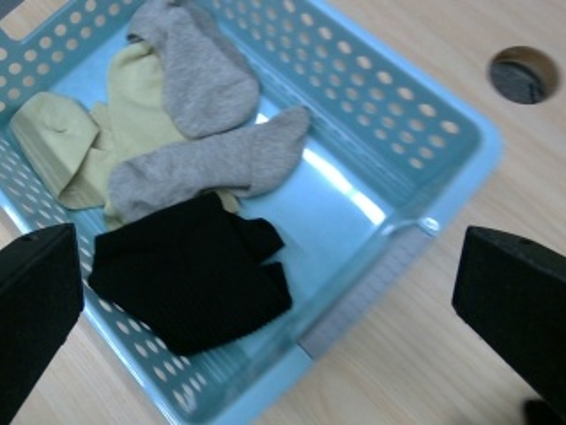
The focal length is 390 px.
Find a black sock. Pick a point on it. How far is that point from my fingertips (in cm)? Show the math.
Where the fingertips would meet: at (263, 234), depth ≈ 11.2 cm
Black sock: at (190, 271), depth ≈ 22.5 cm
Forward = object depth − fingertip depth = 22.5 − 11.2 = 11.3 cm
Right of the fingertips ≈ -3.4 cm
Down from the fingertips ≈ 2.8 cm
Straight-line distance = √(forward² + right² + down²) = √(11.3² + (-3.4)² + 2.8²) = 12.1 cm
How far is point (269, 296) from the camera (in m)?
0.229
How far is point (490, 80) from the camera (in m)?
0.288
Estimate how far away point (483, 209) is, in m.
0.261
